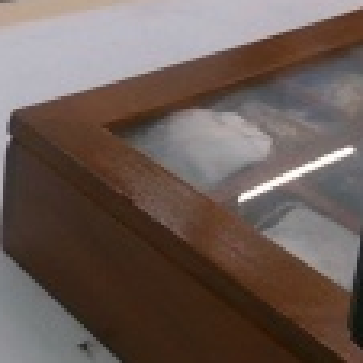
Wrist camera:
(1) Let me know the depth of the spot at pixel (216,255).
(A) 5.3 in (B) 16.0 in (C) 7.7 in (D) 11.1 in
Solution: C
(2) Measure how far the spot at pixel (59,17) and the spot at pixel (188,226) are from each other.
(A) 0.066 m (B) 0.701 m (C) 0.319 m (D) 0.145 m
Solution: C
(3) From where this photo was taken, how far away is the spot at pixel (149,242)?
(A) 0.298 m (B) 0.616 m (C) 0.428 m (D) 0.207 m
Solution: D
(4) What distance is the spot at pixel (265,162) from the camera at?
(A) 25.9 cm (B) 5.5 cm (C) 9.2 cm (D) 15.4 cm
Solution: A
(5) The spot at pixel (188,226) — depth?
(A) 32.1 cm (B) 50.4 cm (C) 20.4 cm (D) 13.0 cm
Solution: C
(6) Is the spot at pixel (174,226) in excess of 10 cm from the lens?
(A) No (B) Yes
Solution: B
